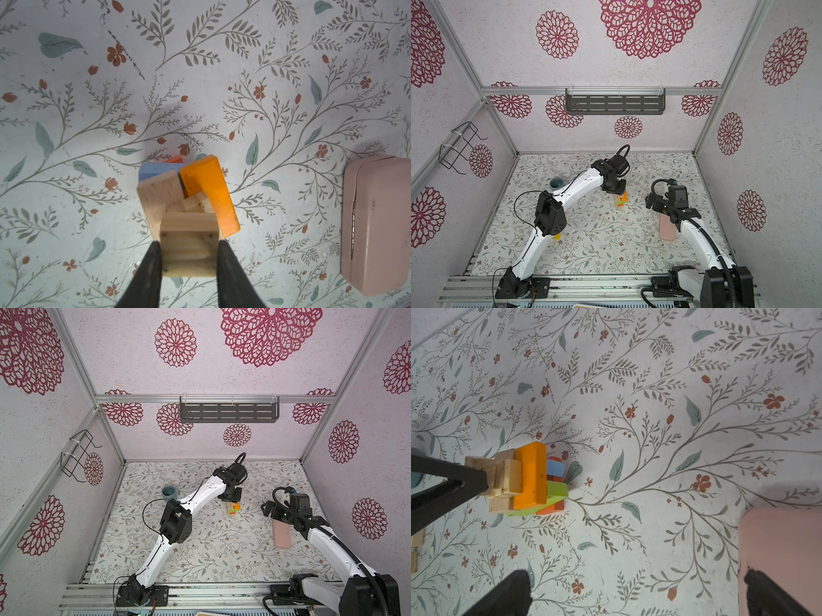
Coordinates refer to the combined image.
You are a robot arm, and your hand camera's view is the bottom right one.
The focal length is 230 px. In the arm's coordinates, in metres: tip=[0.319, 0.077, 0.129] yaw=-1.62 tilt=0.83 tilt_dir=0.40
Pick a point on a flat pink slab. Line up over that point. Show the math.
Flat pink slab: pixel (803, 574)
Going straight down, the gripper lands at: (694, 550)
Error right in the picture ≈ 0.073 m
Error up in the picture ≈ -0.006 m
Picture right, in the arm's axes = (cos(yaw), sin(yaw)) = (cos(-1.62), sin(-1.62)) = (-0.049, -0.999)
Picture up, in the arm's axes = (-sin(yaw), cos(yaw)) = (0.999, -0.049)
Move = error right × picture right + error up × picture up = 0.073 × (-0.049, -0.999) + (-0.006) × (0.999, -0.049) = (-0.010, -0.073) m
New position = tip + move = (0.319, 0.077) + (-0.010, -0.073) = (0.309, 0.004) m
Distance to move = √((-0.010)² + (-0.073)²) = 0.074 m
Lined up before the move (within 0.02 m)? 0.074 ≥ 0.02, so no
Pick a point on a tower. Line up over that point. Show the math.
Tower: pixel (531, 479)
Going straight down, the gripper lands at: (694, 550)
Error right in the picture ≈ -0.135 m
Error up in the picture ≈ 0.058 m
Picture right, in the arm's axes = (cos(yaw), sin(yaw)) = (cos(-1.62), sin(-1.62)) = (-0.049, -0.999)
Picture up, in the arm's axes = (-sin(yaw), cos(yaw)) = (0.999, -0.049)
Move = error right × picture right + error up × picture up = -0.135 × (-0.049, -0.999) + 0.058 × (0.999, -0.049) = (0.065, 0.132) m
New position = tip + move = (0.319, 0.077) + (0.065, 0.132) = (0.384, 0.209) m
Distance to move = √(0.065² + 0.132²) = 0.147 m
Lined up before the move (within 0.02 m)? 0.147 ≥ 0.02, so no
